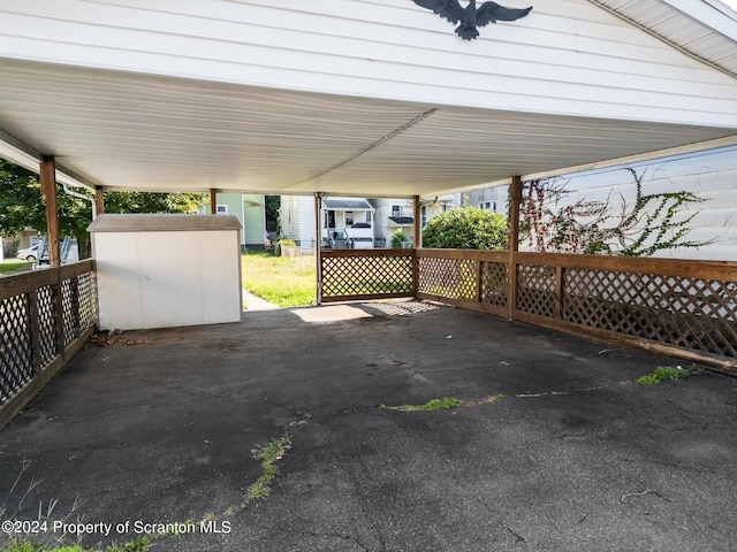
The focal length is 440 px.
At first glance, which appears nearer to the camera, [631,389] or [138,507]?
[138,507]

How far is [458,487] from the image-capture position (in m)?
2.34

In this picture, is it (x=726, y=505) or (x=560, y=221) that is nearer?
(x=726, y=505)

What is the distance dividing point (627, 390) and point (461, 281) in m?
4.93

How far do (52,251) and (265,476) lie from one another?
430cm

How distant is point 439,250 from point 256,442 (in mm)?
6887

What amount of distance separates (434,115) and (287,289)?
7.72 meters

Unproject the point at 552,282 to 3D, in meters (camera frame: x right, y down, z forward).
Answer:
(2.76, 0.10, 6.66)

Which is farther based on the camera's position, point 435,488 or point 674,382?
point 674,382

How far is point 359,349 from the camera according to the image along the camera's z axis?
5.38 m

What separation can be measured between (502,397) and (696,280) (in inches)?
102

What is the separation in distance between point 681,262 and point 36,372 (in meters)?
6.26

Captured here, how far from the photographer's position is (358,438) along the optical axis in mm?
2924

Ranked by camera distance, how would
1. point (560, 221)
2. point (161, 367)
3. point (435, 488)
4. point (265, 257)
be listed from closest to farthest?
point (435, 488), point (161, 367), point (560, 221), point (265, 257)

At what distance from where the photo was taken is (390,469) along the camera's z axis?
2520 millimetres

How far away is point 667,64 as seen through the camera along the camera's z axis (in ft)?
12.9

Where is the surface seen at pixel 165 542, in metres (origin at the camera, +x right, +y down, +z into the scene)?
(-0.88, 1.15, 1.92)

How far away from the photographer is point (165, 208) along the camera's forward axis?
11375 mm

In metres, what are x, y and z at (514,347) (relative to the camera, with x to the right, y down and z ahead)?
(1.77, 0.88, 5.40)

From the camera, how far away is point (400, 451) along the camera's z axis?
274 cm

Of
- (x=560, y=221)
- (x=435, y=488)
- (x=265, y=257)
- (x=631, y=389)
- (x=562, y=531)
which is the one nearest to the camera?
(x=562, y=531)

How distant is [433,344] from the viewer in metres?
5.61

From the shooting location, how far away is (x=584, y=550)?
186cm
